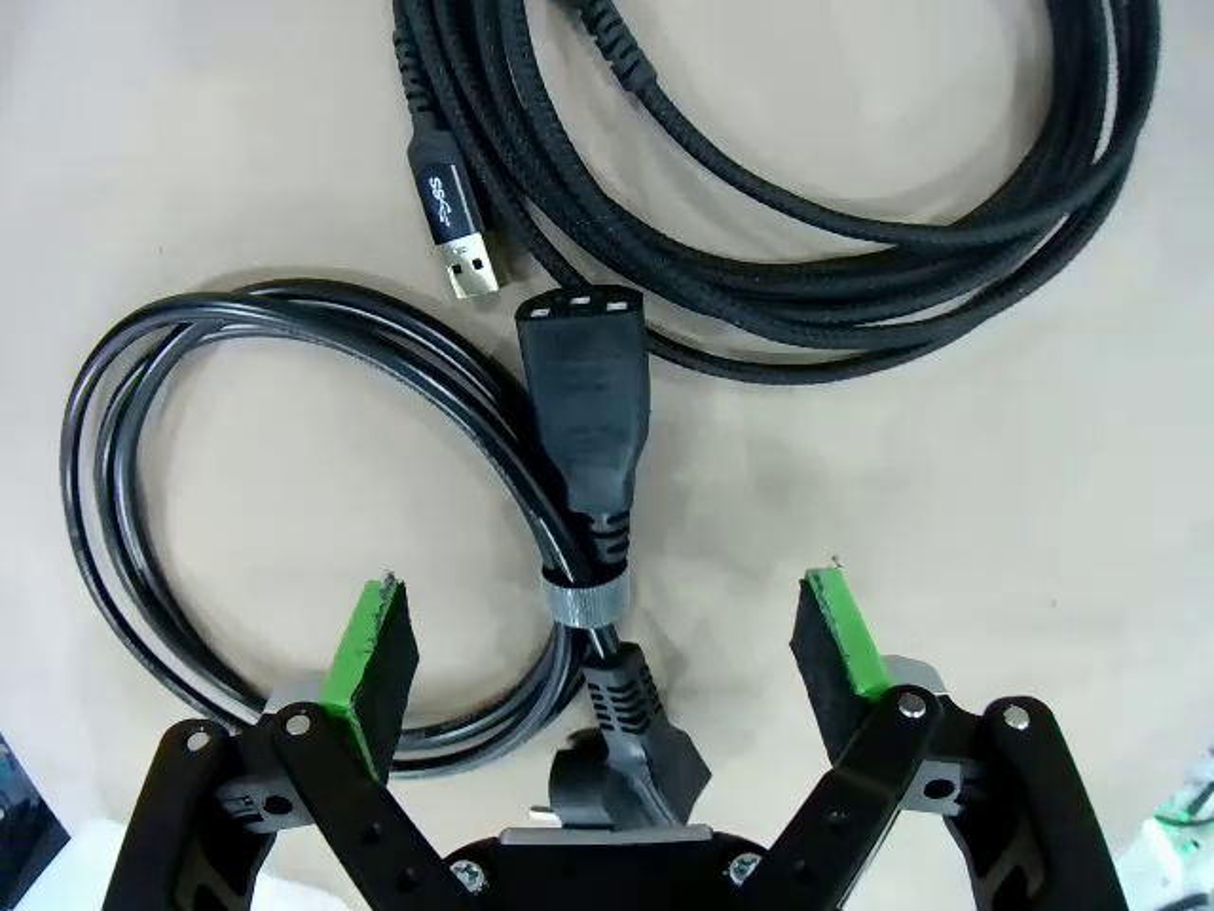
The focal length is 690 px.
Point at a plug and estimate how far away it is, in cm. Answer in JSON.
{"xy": [579, 333], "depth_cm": 11.8}
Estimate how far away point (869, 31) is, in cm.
11.1
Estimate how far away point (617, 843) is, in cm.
7.9
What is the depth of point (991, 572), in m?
0.164
